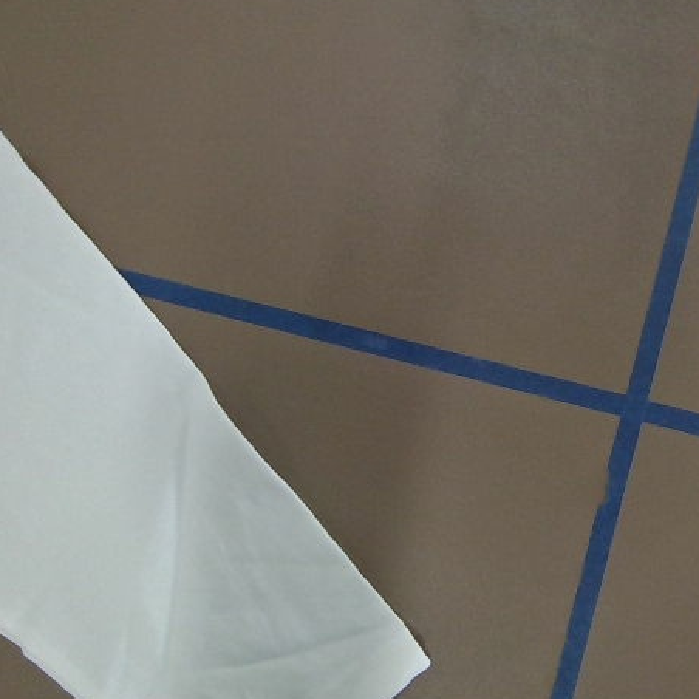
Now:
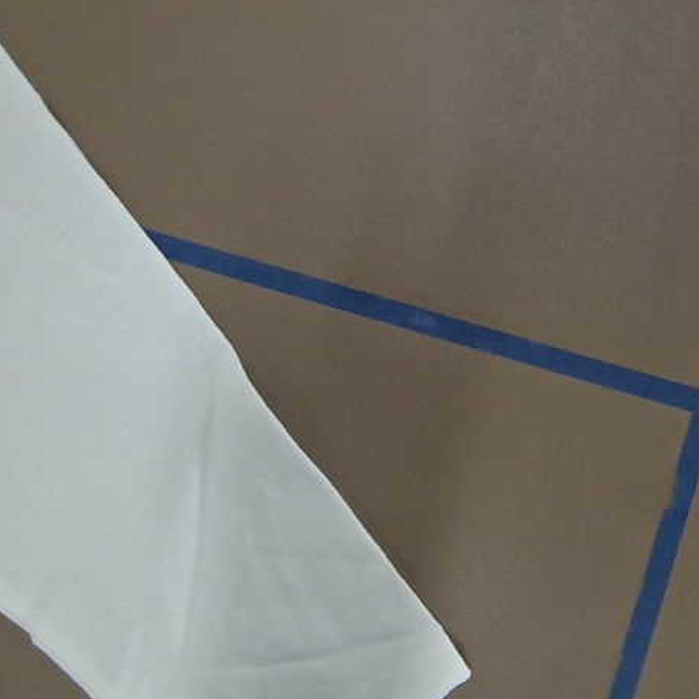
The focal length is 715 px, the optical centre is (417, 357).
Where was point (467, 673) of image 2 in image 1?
[427, 662]
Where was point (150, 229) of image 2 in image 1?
[124, 269]
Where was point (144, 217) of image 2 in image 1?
[118, 257]
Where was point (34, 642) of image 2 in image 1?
[25, 655]
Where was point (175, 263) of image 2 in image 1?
[149, 299]
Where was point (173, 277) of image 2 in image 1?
[146, 312]
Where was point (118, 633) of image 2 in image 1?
[104, 642]
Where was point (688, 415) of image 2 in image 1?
[616, 418]
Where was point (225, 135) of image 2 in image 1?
[188, 180]
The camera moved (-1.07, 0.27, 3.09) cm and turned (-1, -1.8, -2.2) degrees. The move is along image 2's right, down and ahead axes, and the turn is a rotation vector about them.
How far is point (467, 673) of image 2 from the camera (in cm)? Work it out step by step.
In image 1: (427, 662)
Lens distortion: small
Corrected for the turn = (427, 662) rotated by (1, 1.8, 2.2) degrees = (438, 648)
Shift in x = 438 − 467 = -29 px
Pixels from centre = 438 − 417 = 21 px
Depth = (focal length × move right − pixels from centre × move ahead) / shift = (715 × (-1.07) − 21 × 3.09) / (-29) = (-765.05 − 64.89) / (-29) = -829.94 / (-29) = 28.6 cm
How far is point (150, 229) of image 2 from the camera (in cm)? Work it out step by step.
In image 1: (124, 269)
Lens distortion: small
Corrected for the turn = (124, 269) rotated by (1, 1.8, 2.2) degrees = (153, 247)
Shift in y = 247 − 229 = 18 px
Pixels from centre = 247 − 357 = -110 px
Depth = (focal length × move down − pixels from centre × move ahead) / shift = (715 × 0.27 − (-110) × 3.09) / 18 = (193.05 − (-339.9)) / 18 = 532.95 / 18 = 29.6 cm
